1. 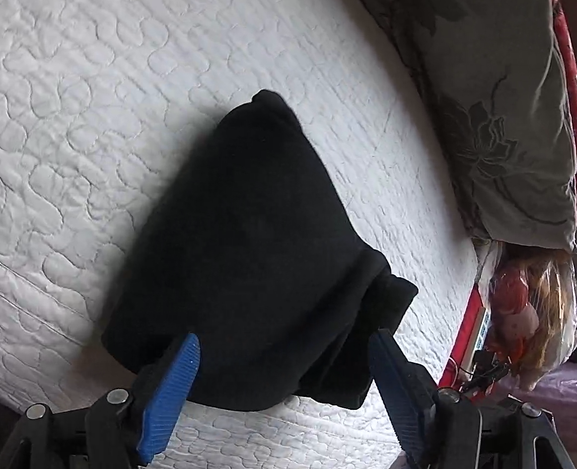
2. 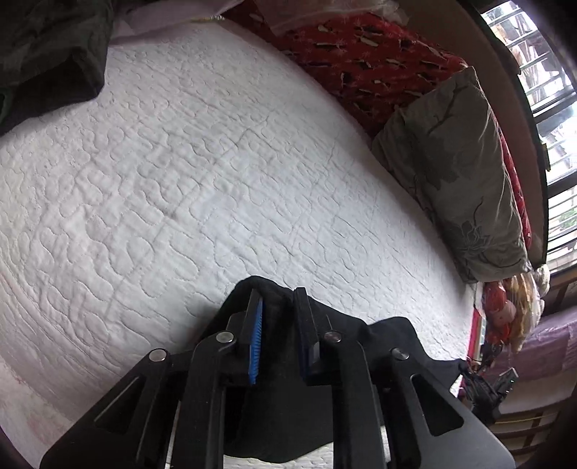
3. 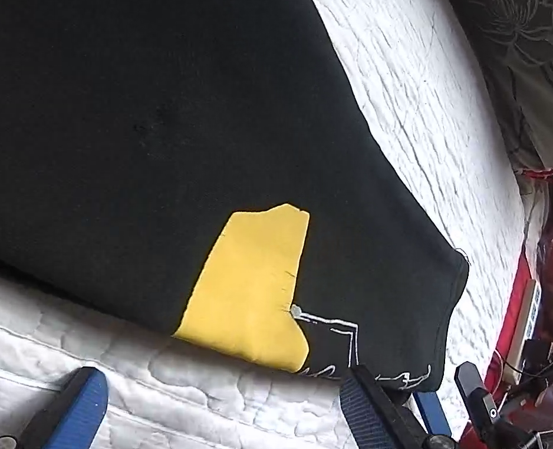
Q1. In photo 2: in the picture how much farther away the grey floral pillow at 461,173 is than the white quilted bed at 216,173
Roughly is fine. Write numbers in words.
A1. Twelve centimetres.

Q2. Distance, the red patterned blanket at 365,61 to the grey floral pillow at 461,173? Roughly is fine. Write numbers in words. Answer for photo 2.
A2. Twenty-nine centimetres.

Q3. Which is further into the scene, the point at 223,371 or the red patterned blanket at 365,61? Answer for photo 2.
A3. The red patterned blanket at 365,61.

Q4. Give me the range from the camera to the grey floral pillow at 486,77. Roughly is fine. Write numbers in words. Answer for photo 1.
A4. Thirty-one centimetres.

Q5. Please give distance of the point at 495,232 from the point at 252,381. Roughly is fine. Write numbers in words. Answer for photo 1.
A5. Fifty-eight centimetres.

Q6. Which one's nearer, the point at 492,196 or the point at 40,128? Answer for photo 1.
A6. The point at 40,128.

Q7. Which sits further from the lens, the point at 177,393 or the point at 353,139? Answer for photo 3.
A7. The point at 353,139.

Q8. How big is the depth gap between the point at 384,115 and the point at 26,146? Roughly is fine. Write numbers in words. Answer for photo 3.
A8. Twelve centimetres.

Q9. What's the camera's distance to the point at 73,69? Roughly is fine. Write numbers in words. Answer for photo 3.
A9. Eight centimetres.

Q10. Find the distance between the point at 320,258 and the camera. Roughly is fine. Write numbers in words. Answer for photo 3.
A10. Fifteen centimetres.

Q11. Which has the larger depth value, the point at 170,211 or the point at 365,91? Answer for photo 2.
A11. The point at 365,91.

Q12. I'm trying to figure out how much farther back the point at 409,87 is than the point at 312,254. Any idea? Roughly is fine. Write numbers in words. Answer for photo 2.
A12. Nine centimetres.

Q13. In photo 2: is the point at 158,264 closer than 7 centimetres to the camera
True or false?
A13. False.

